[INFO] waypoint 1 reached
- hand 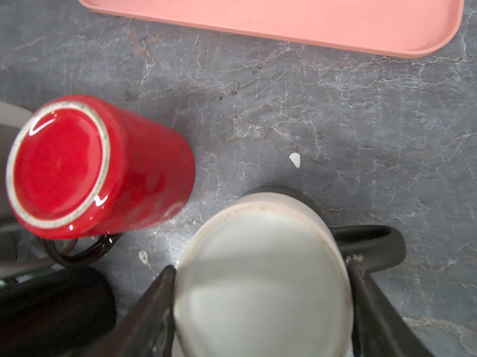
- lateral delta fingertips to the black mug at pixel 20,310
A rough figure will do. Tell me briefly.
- Approximately 0.16m left.
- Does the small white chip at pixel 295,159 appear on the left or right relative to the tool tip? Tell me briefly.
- Pretty sure it's right.
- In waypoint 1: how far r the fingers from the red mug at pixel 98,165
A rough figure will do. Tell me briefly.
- About 0.10m straight-line.
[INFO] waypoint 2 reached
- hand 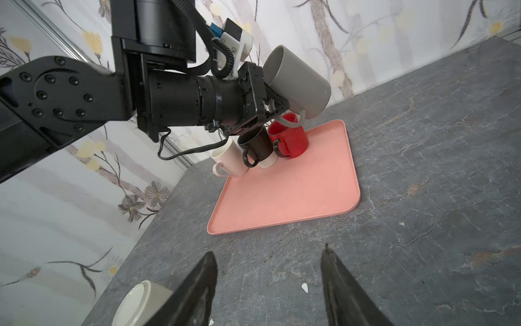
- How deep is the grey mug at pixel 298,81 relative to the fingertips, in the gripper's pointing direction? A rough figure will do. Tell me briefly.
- Close to 0.25m.
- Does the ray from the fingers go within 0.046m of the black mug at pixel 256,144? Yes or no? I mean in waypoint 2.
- No.
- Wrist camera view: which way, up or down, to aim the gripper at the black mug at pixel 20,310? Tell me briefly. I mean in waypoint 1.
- Down from the camera's view.
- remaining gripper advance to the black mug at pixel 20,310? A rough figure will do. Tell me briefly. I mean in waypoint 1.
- 0.03m more.
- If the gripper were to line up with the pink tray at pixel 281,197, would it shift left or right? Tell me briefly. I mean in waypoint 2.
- That's right.
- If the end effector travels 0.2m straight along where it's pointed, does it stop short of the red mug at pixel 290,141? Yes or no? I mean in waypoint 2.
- Yes.
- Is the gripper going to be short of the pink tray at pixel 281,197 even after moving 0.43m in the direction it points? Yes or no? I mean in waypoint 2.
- No.
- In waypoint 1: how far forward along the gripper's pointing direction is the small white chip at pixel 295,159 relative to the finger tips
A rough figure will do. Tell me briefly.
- Approximately 0.11m.
